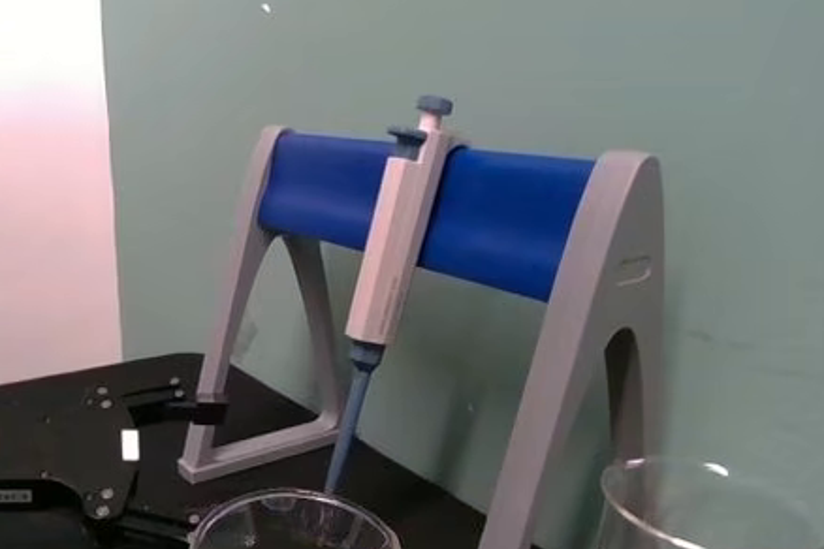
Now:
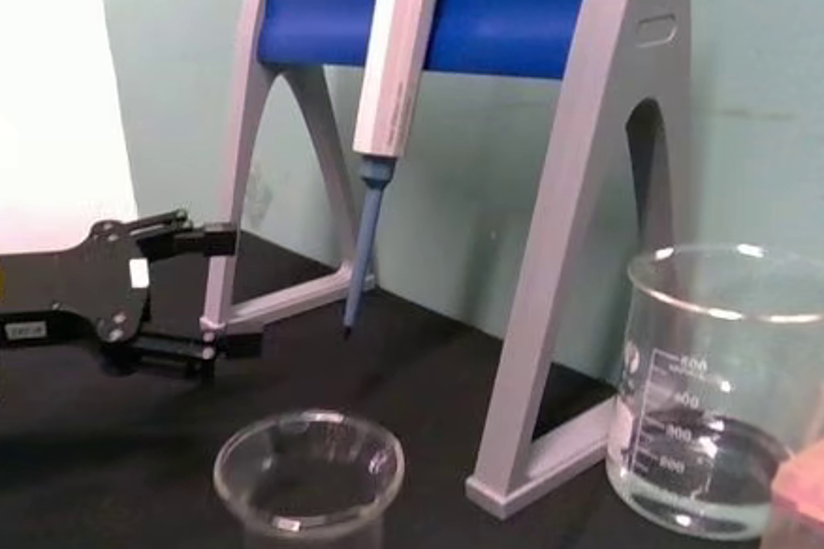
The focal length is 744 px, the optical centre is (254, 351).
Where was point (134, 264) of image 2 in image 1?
[126, 435]
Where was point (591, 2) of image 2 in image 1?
[576, 241]
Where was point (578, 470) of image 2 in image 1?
out of view
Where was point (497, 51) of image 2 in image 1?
[487, 263]
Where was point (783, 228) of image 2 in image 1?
[746, 447]
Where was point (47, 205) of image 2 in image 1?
[34, 313]
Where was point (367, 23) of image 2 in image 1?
[367, 217]
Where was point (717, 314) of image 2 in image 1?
[682, 544]
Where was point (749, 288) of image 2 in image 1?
[715, 505]
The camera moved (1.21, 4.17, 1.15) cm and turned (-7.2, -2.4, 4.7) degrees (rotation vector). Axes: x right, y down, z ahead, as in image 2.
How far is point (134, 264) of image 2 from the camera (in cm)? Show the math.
Same point in image 1: (126, 435)
Lens distortion: small
With the camera's turn undone = (126, 435) rotated by (7.2, 2.4, -4.7) degrees = (162, 350)
Parallax in y = 350 - 264 = 86 px
Pixels from centre = 350 - 351 = -1 px
Depth = (focal length * move down - pixels from centre * move ahead) / parallax = (744 * 4.17 - (-1) * 1.15) / 86 = (3102.48 - (-1.15)) / 86 = 3103.63 / 86 = 36.1 cm
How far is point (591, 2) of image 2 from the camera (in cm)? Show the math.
Same point in image 1: (576, 241)
Lens distortion: small
With the camera's turn undone = (576, 241) rotated by (7.2, 2.4, -4.7) degrees = (609, 111)
Parallax in y = 111 - 2 = 109 px
Pixels from centre = 111 - 351 = -240 px
Depth = (focal length * move down - pixels from centre * move ahead) / parallax = (744 * 4.17 - (-240) * 1.15) / 109 = (3102.48 - (-276)) / 109 = 3378.48 / 109 = 31.0 cm
